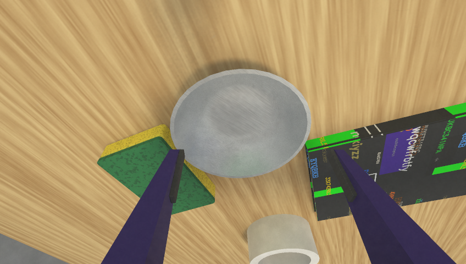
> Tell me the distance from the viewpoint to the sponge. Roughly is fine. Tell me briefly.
21cm or so.
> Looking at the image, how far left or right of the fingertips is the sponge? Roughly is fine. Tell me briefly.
Probably 10cm to the left.
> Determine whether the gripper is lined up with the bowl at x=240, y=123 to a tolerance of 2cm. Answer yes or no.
no
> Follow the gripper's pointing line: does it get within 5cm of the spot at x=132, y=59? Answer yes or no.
no
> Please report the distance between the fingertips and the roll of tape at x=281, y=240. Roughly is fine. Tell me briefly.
About 22cm from the roll of tape.
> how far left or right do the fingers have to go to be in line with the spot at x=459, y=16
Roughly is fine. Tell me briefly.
From here, 15cm to the right.
